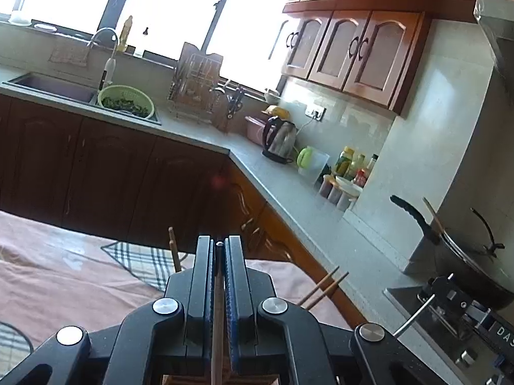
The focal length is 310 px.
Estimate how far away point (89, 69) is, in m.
1.75
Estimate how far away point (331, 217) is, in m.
1.23
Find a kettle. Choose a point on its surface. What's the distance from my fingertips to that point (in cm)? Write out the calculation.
Where the fingertips would meet: pixel (216, 248), depth: about 13.1 cm
Kettle: pixel (279, 131), depth: about 184.5 cm
Forward = object depth - fingertip depth = 184.5 - 13.1 = 171.4 cm
Right of the fingertips: about 37.8 cm
Down from the fingertips: about -24.3 cm
Total distance = sqrt(forward^2 + right^2 + down^2) = sqrt(171.4^2 + 37.8^2 + (-24.3)^2) = 177.2 cm
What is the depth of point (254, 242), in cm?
130.8
